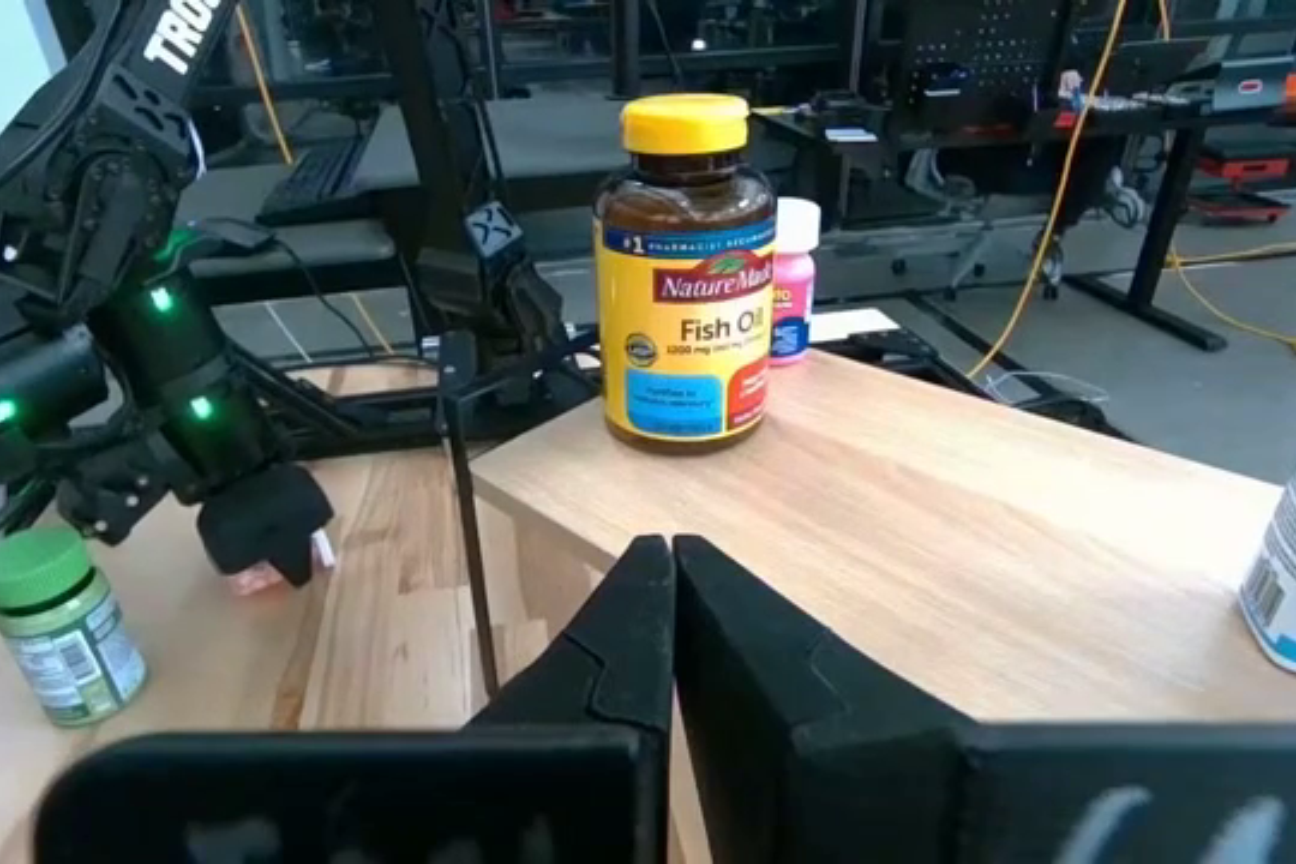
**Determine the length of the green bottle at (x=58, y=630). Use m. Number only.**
0.105

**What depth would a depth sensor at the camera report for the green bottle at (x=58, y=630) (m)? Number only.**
0.375

